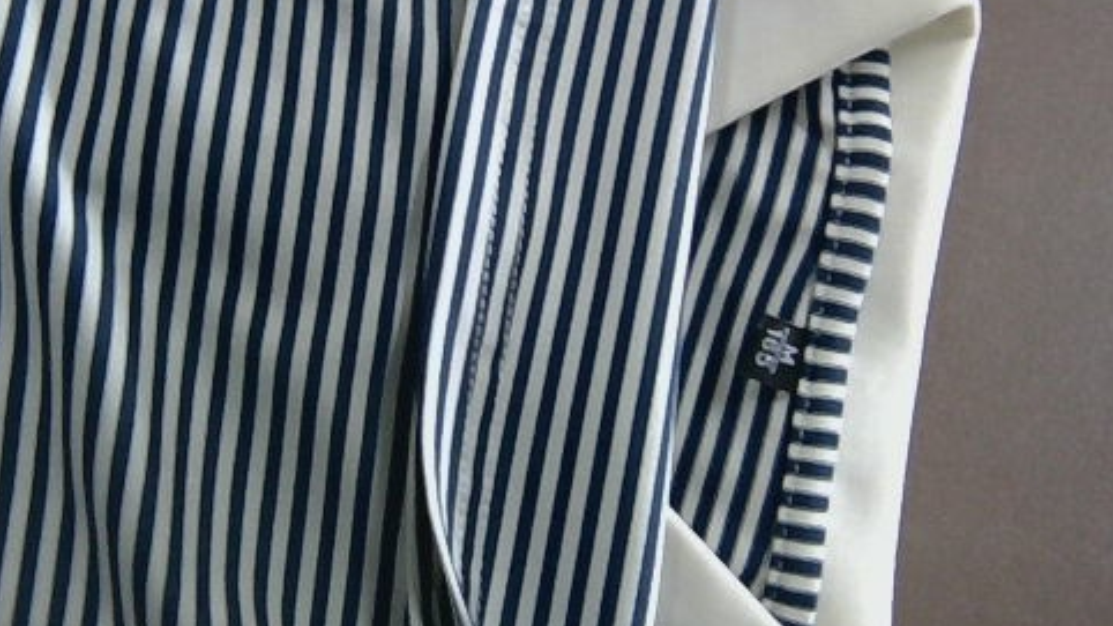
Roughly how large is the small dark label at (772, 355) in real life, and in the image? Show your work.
Real size ≈ 1.4 cm
Opposite edges: (764, 385), (782, 322)
Size in pixels = √((782 - 764)² + (385 - 322)²) = 66 px
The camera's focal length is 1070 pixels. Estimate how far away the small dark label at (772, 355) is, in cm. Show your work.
Depth = focal length · real size / size in pixels = 1070 · 1.4 / 66 = 22.7 cm
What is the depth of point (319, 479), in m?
0.208
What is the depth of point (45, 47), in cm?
20.8
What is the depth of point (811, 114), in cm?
23.4
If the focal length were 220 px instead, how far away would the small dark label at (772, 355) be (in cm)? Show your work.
Depth = focal length · real size / size in pixels = 220 · 1.4 / 66 = 4.7 cm
